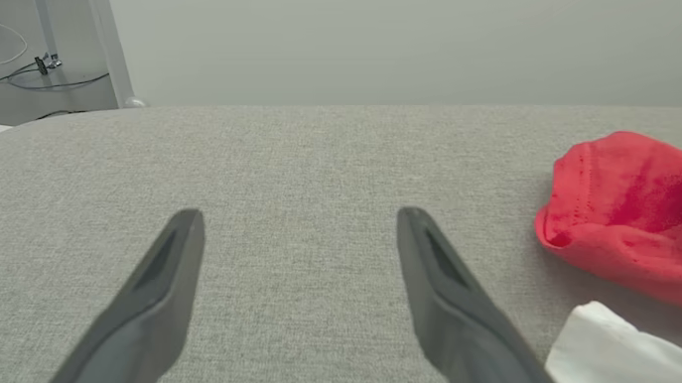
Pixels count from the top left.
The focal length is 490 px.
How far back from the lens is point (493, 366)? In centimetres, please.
7.2 cm

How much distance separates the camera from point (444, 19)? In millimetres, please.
585 mm

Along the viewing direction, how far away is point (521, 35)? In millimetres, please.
591 mm

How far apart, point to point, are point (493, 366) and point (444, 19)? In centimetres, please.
57.0 cm

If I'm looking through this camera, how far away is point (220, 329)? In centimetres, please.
20.8 cm

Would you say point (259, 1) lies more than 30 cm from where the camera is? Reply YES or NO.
YES

